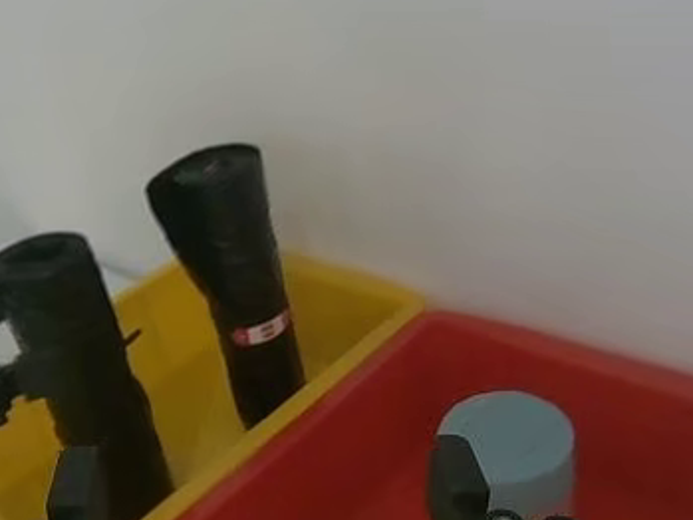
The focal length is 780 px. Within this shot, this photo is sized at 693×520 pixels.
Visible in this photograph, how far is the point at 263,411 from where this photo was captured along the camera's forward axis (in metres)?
0.43

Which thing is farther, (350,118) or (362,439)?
(350,118)

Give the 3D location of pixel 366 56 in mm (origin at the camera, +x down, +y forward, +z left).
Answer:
(-102, 402, -9)

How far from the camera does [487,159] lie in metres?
0.39

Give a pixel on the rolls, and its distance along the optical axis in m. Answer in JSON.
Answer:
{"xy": [82, 362], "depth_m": 0.331}

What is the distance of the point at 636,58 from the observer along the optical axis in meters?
0.32

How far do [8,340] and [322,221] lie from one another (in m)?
0.29

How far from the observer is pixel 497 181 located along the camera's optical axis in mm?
389

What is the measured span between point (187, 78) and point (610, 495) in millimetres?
338

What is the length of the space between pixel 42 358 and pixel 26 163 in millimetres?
419

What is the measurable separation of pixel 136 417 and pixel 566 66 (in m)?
0.25

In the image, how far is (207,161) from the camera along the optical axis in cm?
38.8

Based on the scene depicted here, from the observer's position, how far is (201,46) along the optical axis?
1.551ft

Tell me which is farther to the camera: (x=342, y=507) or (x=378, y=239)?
(x=378, y=239)

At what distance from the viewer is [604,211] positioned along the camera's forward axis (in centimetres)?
36.1

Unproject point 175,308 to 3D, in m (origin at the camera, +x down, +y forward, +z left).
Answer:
(0.033, 0.518, 0.115)

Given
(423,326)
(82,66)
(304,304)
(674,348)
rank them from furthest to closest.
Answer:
(82,66), (304,304), (423,326), (674,348)

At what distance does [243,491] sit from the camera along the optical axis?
32.3cm
